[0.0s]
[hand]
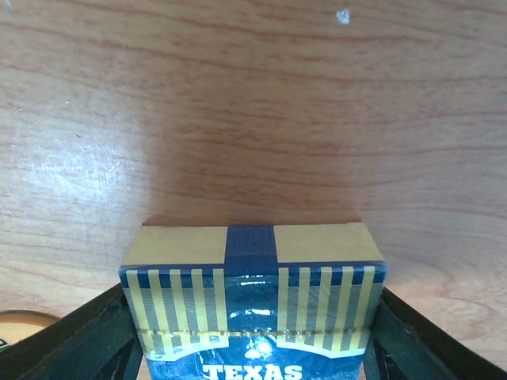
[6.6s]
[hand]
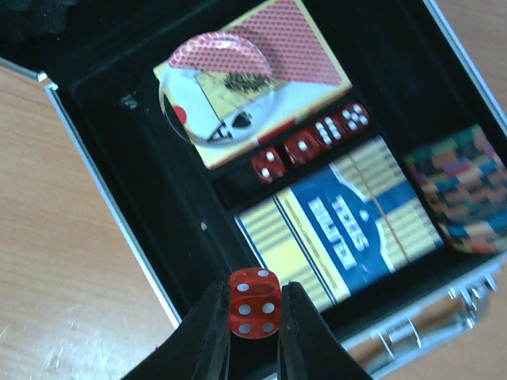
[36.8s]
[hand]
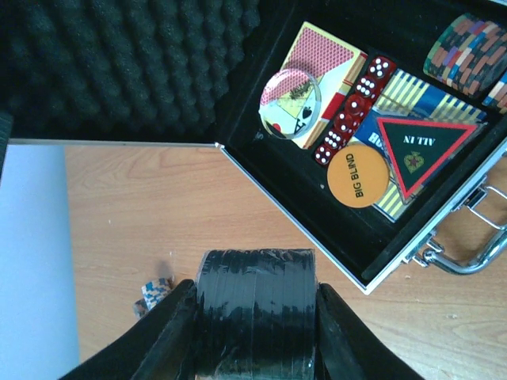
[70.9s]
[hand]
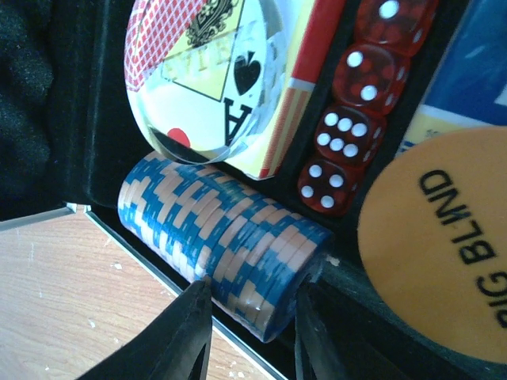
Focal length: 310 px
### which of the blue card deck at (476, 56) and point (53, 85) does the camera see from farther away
Point (53, 85).

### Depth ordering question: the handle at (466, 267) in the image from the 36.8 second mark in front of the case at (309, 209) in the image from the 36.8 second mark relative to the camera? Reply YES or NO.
YES.

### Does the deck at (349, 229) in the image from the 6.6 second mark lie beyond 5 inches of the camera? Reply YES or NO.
YES.

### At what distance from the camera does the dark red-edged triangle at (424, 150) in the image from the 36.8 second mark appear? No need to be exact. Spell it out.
Eight inches.

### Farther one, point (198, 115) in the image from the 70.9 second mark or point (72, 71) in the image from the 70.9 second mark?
Point (72, 71) in the image from the 70.9 second mark.

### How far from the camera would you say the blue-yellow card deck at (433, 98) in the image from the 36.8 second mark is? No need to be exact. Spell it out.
Eight inches.

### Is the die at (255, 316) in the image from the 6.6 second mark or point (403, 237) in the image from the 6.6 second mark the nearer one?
The die at (255, 316) in the image from the 6.6 second mark.

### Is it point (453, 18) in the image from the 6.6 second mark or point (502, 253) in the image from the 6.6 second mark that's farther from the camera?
Point (453, 18) in the image from the 6.6 second mark.

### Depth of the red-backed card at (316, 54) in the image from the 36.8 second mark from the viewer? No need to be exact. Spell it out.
Ten inches.

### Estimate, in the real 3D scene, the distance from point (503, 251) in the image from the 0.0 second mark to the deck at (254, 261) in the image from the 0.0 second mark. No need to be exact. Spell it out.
Three inches.

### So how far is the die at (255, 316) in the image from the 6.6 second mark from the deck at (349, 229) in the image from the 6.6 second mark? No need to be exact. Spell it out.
Four inches.

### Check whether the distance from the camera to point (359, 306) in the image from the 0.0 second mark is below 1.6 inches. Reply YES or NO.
NO.

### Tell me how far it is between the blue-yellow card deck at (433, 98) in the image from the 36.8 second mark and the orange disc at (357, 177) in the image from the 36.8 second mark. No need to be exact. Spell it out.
Three inches.

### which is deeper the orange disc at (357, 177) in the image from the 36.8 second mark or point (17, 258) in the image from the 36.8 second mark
Point (17, 258) in the image from the 36.8 second mark.

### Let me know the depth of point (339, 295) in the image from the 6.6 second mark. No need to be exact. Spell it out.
Six inches.

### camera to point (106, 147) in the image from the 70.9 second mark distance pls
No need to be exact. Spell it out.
Five inches.

